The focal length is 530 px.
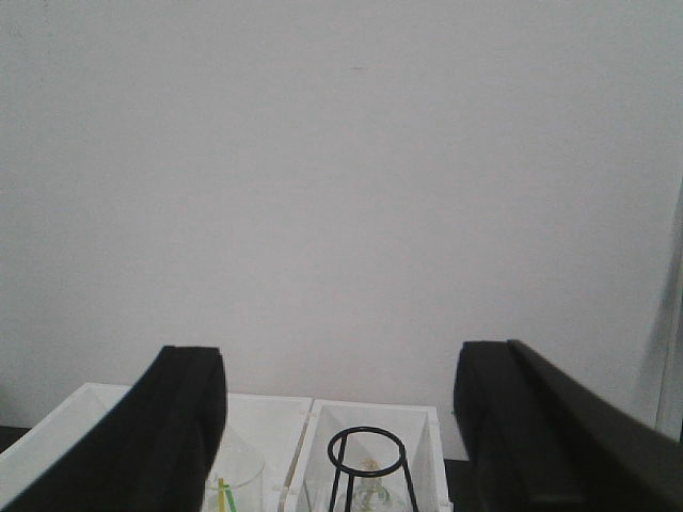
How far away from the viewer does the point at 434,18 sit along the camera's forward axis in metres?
0.619

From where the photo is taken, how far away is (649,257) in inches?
25.36

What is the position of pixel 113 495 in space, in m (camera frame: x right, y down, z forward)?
(-0.029, 0.032, 0.068)

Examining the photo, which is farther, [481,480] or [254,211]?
[254,211]

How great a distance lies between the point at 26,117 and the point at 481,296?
64.4cm

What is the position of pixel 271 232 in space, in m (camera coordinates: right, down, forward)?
(-0.096, -0.013, 0.696)

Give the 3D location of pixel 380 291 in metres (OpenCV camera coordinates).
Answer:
(0.048, 0.066, 0.695)

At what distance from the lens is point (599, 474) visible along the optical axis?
0.237 ft

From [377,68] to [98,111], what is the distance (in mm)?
365

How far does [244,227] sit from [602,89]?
0.464m

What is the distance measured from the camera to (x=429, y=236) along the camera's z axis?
2.206ft

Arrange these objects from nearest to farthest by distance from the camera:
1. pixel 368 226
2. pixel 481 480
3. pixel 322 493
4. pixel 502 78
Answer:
pixel 481 480
pixel 322 493
pixel 502 78
pixel 368 226

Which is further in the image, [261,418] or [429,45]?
[261,418]

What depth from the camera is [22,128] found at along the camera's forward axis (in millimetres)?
709

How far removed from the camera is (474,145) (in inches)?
25.33

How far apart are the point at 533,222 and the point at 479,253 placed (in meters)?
0.074

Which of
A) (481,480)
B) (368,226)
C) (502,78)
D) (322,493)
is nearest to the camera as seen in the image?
(481,480)

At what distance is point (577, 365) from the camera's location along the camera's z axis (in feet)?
2.241

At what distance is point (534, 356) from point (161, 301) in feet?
2.300

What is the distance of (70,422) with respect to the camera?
0.671 m

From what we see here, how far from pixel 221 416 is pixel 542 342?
64.3 centimetres

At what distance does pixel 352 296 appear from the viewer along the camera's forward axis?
701 millimetres

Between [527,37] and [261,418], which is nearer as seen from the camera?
[527,37]
